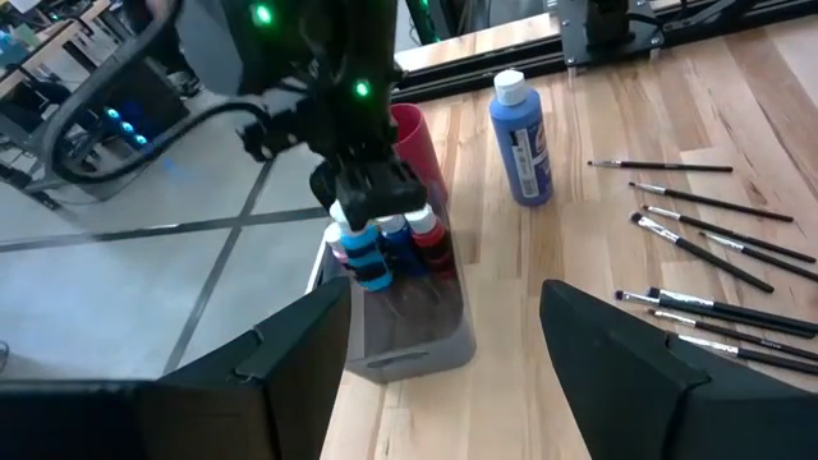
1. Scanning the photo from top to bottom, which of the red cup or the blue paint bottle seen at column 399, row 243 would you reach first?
the red cup
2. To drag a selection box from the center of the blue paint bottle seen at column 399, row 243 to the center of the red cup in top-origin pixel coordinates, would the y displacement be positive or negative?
negative
